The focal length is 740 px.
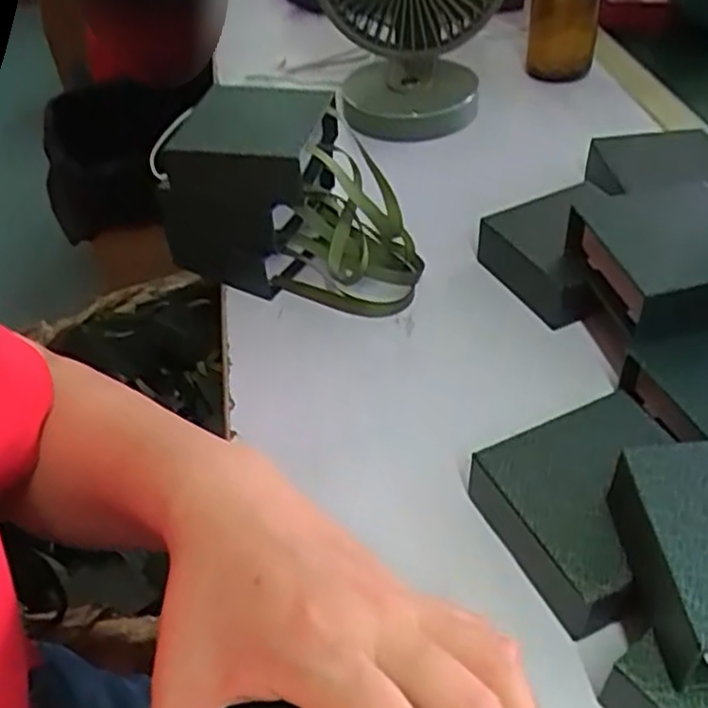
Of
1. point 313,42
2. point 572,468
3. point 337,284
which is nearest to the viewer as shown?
point 572,468

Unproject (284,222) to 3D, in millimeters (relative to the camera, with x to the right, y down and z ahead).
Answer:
(-45, -85, 477)

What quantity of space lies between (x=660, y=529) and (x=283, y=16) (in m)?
0.766

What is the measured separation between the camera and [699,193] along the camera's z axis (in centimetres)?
44.3

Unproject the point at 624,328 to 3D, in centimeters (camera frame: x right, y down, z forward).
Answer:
(15.2, -1.5, 41.3)

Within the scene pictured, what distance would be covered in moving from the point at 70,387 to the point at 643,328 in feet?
1.015

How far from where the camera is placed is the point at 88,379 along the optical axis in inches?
15.06

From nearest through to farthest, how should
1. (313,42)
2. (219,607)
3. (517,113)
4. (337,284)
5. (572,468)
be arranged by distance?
(219,607), (572,468), (337,284), (517,113), (313,42)

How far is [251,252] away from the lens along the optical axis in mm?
493

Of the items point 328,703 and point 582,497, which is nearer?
point 328,703

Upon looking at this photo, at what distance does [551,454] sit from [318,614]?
179mm

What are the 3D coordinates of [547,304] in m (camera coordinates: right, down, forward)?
(0.124, -0.032, 0.469)

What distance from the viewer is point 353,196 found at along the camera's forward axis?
17.96 inches

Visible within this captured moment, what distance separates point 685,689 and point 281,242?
0.331 meters

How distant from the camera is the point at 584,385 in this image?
1.438 feet

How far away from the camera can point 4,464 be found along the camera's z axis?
0.340 metres

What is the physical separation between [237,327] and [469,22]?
1.038ft

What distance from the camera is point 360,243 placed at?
0.475m

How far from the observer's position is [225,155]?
1.480ft

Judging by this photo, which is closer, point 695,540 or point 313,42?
point 695,540

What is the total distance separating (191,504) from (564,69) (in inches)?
23.41

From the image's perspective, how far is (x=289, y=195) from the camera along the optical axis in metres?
0.446

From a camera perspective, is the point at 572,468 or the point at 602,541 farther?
the point at 572,468
